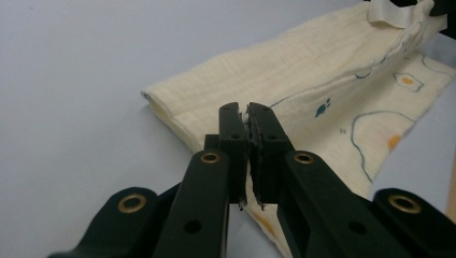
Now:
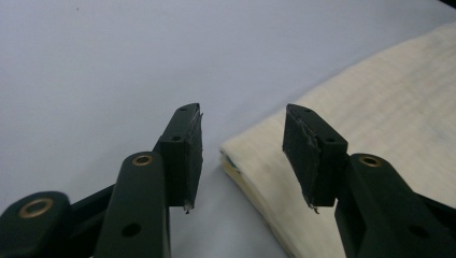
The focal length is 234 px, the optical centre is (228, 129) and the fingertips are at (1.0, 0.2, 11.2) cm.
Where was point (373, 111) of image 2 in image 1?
[277, 61]
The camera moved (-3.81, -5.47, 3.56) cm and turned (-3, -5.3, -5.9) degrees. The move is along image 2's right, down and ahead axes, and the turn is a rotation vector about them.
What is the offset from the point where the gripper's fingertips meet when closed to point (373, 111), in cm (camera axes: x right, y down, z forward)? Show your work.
In image 1: (277, 61)
Lens distortion: small
Without the rotation = (277, 61) rotated by (3, 5.3, 5.9) degrees = (309, 52)
Shift in x = 309 - 373 = -64 px
Pixels from centre = 309 - 228 = 81 px
Depth = (focal length * move right - pixels from centre * move ahead) / shift = (234 * (-3.81) - 81 * 3.56) / (-64) = (-891.54 - 288.36) / (-64) = -1179.9 / (-64) = 18.4 cm
Right of the camera = (x - centre x) * depth / focal length = (373 - 228) * 18.4 / 234 = 11.4 cm
Down from the camera = (y - centre y) * depth / focal length = (111 - 129) * 18.4 / 234 = -1.4 cm
From the fingertips = (right, down, depth) - fingertips = (11.4, -1.4, 18.4) - (1.0, 0.2, 11.2) = (10.4, -1.6, 7.2) cm
Is that point where the fingertips would close? no
